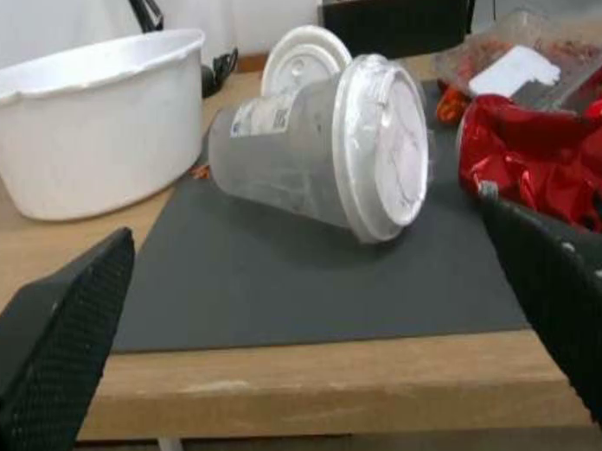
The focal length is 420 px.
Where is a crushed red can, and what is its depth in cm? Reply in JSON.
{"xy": [591, 159], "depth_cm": 21.6}
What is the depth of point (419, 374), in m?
0.18
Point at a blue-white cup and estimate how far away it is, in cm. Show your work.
Location: (279, 147)
Endpoints: (245, 198), (425, 128)
Apparent size = sqrt((425 - 245)**2 + (198 - 128)**2) = 193 px
Actual size ~ 12.9 cm
Depth = focal length * actual size / apparent size = 420 * 12.9 / 193 = 28.1 cm
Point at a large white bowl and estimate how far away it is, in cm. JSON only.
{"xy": [89, 117], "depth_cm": 32.0}
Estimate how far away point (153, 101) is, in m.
0.34
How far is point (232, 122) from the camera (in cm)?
30.8
